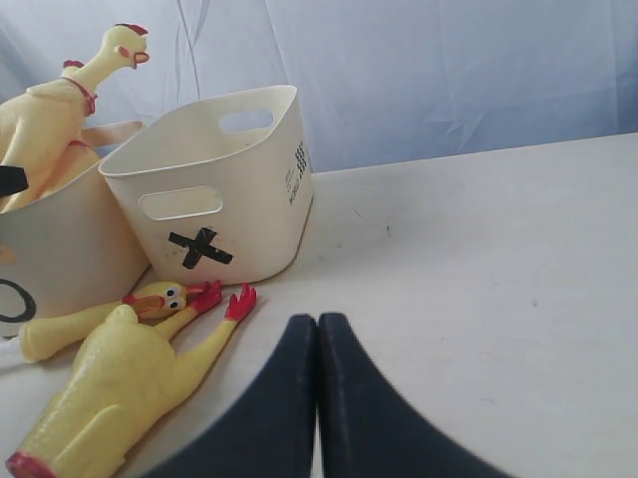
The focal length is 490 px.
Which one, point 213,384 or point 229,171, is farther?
point 229,171

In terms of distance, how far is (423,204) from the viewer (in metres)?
0.563

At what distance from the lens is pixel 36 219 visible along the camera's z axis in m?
0.423

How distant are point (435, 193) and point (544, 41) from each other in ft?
0.969

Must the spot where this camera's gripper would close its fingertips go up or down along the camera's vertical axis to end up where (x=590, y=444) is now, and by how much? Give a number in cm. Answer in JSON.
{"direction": "down", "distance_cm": 9.9}

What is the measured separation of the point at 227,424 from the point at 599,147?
62.6 cm

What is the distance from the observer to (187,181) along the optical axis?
1.420ft

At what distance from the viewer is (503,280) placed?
42.3 cm

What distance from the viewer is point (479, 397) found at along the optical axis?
328 mm

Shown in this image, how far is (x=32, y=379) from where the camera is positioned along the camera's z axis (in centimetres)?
44.5

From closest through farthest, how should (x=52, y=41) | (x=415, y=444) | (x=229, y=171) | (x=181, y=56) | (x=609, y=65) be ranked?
(x=415, y=444) < (x=229, y=171) < (x=609, y=65) < (x=181, y=56) < (x=52, y=41)

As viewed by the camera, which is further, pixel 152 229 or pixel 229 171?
pixel 152 229

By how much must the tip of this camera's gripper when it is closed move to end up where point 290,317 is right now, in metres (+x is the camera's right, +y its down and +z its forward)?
(-0.024, 0.057, 0.319)

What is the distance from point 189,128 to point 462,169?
1.154 feet

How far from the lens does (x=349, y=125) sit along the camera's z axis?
2.639 ft

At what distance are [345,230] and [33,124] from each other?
333 mm

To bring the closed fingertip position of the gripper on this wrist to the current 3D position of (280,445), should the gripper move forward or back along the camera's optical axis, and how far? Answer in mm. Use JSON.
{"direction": "back", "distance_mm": 55}

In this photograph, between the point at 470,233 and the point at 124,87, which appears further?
the point at 124,87

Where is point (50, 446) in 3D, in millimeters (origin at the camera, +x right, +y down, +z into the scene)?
(-165, 141, 305)

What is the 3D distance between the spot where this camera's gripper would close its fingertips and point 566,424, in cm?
25.1

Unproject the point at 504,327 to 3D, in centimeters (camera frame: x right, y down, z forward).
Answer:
(14.2, 8.3, 37.6)

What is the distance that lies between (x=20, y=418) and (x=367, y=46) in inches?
24.33

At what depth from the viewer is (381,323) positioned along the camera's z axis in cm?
40.9

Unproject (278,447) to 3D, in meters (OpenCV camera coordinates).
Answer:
(-0.005, 0.030, 0.065)

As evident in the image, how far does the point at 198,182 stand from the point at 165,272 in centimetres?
12.0

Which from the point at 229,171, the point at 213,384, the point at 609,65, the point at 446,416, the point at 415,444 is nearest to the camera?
the point at 415,444

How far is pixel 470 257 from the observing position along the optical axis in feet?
1.510
